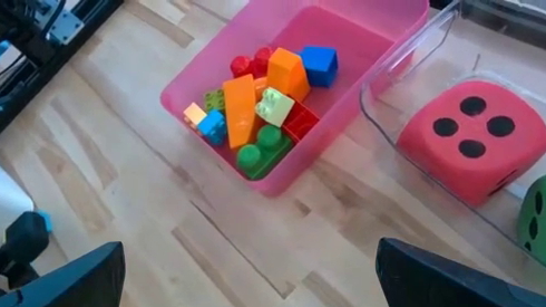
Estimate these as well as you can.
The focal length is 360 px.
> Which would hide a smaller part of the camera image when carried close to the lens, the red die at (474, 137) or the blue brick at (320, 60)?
the blue brick
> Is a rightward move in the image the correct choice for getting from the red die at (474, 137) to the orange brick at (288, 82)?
no
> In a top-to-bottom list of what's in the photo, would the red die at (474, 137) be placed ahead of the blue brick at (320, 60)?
no
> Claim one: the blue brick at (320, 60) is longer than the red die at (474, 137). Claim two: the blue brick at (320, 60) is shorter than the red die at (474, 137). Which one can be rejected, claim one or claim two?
claim one
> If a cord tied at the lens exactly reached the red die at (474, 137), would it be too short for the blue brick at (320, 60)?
yes
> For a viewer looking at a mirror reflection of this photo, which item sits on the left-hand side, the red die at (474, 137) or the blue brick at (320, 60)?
the red die
